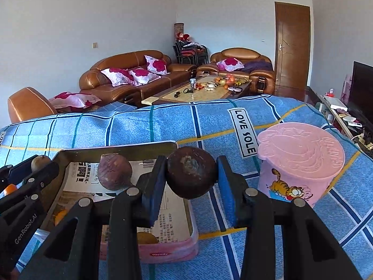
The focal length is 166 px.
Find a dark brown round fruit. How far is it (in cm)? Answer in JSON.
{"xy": [192, 175], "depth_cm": 10.0}
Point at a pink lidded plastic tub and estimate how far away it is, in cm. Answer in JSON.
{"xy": [300, 163], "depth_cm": 12.2}
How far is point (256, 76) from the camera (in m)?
2.800
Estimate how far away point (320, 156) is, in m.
0.121
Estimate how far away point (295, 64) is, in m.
3.271
